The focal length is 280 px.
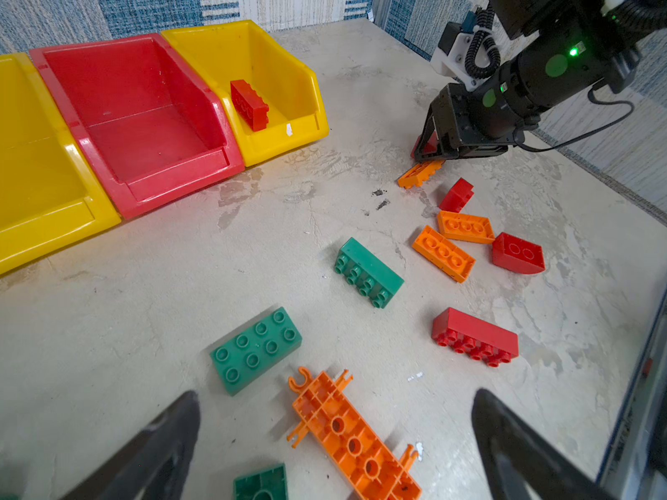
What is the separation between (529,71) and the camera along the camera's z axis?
0.235 meters

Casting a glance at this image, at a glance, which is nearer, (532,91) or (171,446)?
(171,446)

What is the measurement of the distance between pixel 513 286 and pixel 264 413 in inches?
11.22

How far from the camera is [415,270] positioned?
304 mm

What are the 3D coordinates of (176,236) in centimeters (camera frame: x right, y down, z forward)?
(-15.5, -1.3, 27.8)

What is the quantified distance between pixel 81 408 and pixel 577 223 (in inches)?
22.46

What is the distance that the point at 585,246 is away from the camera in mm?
369

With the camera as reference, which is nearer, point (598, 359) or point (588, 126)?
point (598, 359)

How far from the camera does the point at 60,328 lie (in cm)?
22.1

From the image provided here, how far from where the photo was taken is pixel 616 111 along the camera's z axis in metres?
0.448

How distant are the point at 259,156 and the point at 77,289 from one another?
0.198m

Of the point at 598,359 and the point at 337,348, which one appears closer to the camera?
the point at 337,348

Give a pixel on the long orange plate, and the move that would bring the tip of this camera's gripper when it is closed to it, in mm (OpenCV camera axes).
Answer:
[353, 442], offset (14, 79, 106)

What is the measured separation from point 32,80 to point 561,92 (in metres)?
0.458

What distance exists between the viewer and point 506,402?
25.0 centimetres

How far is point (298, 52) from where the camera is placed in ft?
1.662

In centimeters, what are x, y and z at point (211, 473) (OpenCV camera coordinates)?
(-8.2, 14.0, 19.3)

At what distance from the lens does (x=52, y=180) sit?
28.4cm
